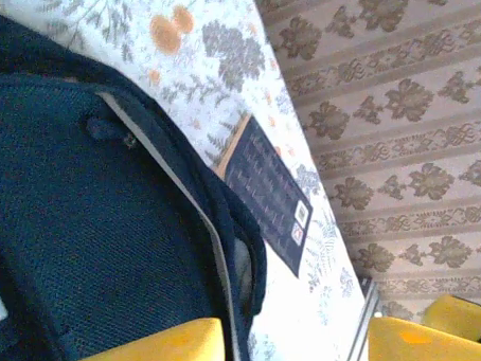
To get to the dark navy book at (268, 190) in this view, which way must the fabric at (64, 205) slide, left or right?
[a] right
[b] left

a

Looking at the fabric at (64, 205), would the dark navy book at (268, 190) have to come closer to the camera or go farther from it to end up there?
[a] closer
[b] farther

a

